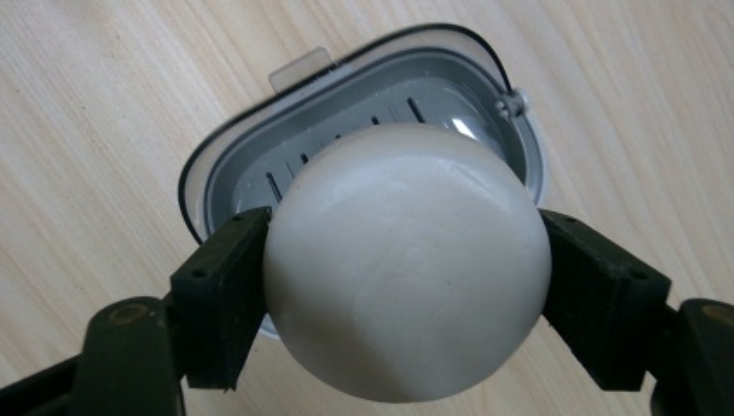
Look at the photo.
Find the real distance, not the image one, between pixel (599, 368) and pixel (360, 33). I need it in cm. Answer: 15.6
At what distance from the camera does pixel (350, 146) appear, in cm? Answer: 8.0
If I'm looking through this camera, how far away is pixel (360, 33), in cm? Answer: 17.1
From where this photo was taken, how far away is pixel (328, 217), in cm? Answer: 7.6
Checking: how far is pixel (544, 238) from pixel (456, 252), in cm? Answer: 2.1
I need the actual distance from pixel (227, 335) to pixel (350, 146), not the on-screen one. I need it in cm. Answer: 4.4
